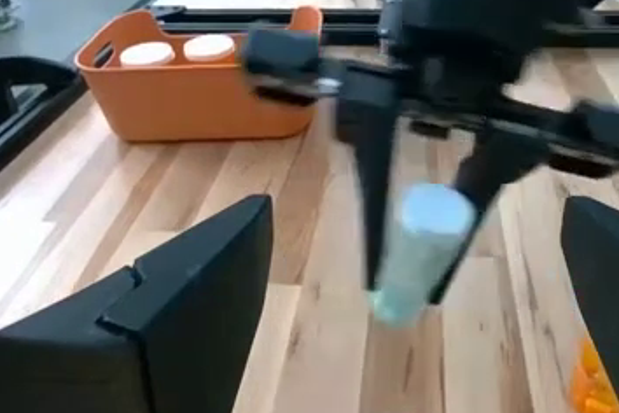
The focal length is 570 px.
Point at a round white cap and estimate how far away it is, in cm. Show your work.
Pixel: (151, 53)
Opposite edges: (121, 54), (173, 54)
Size in pixels = 173 - 121 = 52 px
True size: about 4.8 cm
Depth = focal length * true size / size in pixels = 570 * 4.8 / 52 = 52.6 cm
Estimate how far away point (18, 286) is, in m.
0.358
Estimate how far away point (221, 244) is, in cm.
8.1
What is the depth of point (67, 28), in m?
2.968
